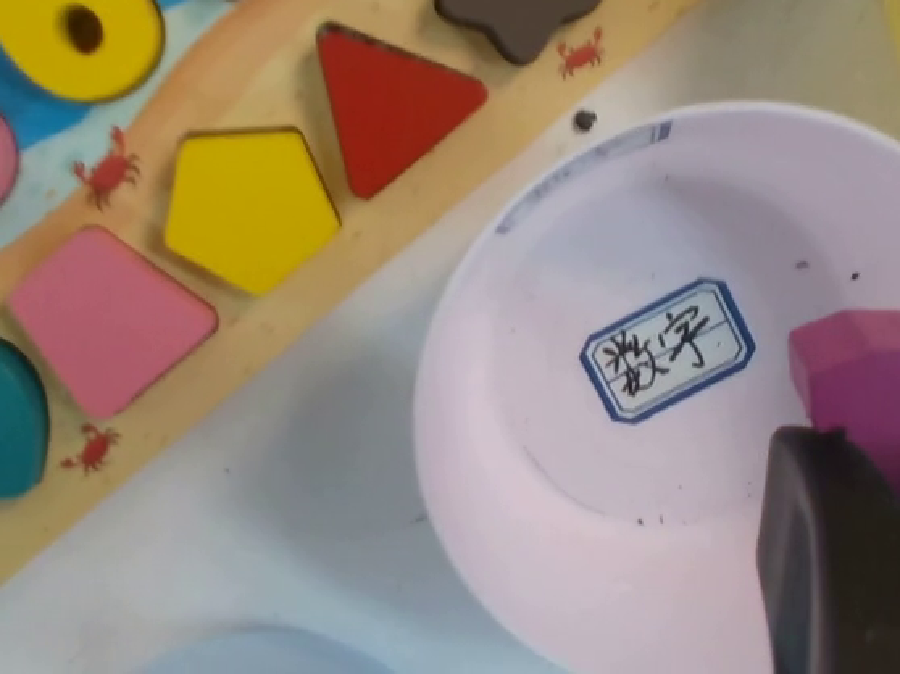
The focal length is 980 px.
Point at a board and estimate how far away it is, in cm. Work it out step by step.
Location: (249, 76)
Edge pixels: (227, 11), (414, 237)
Size in the image = √((414 - 227)² + (237 - 11)²) = 293 px
Physical size ≈ 6.1 cm
Depth = focal length × physical size / size in the image = 980 × 6.1 / 293 = 20.4 cm
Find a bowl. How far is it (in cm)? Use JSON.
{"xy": [604, 382], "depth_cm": 23.0}
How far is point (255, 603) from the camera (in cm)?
23.5
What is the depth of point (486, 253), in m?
0.190
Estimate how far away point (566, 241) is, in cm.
22.2
